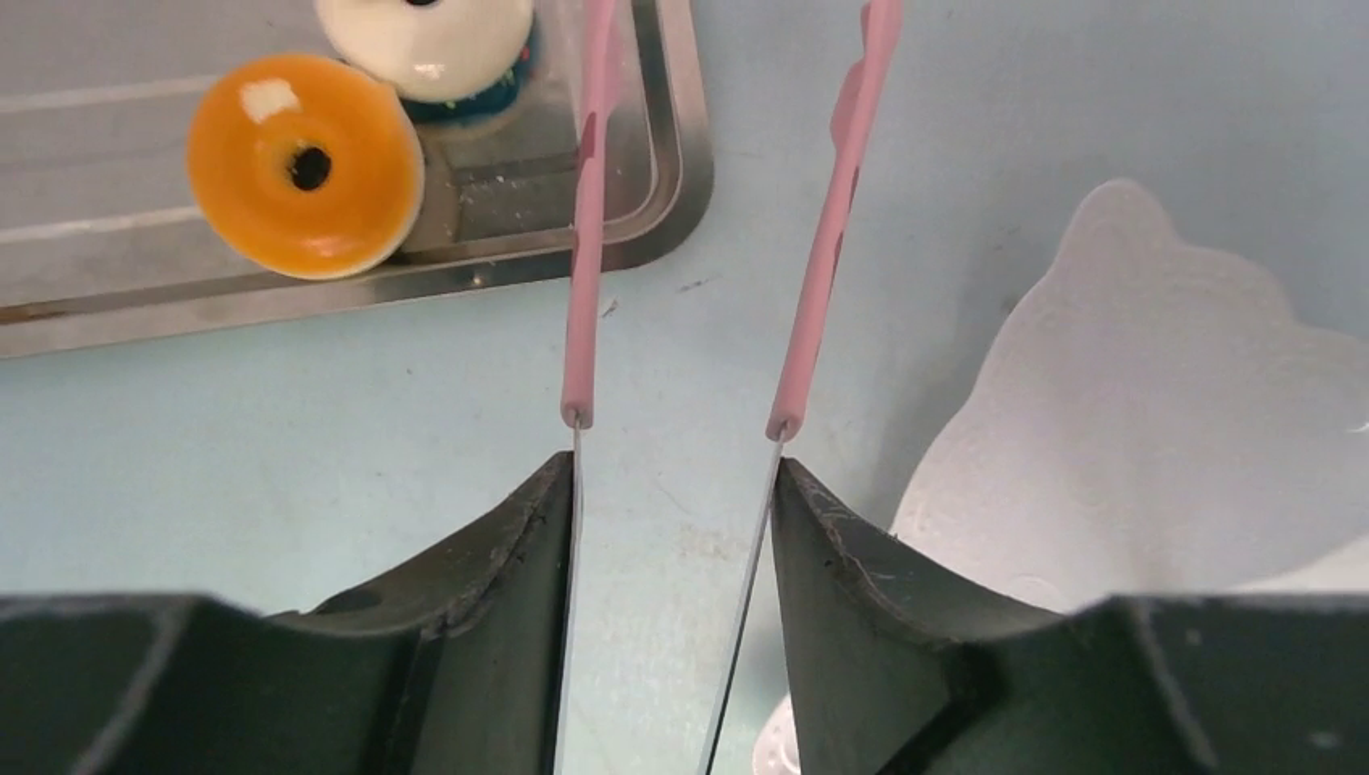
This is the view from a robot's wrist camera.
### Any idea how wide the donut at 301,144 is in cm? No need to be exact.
7 centimeters

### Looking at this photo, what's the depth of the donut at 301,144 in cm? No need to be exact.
21 centimeters

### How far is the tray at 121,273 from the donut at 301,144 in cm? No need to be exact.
9 centimeters

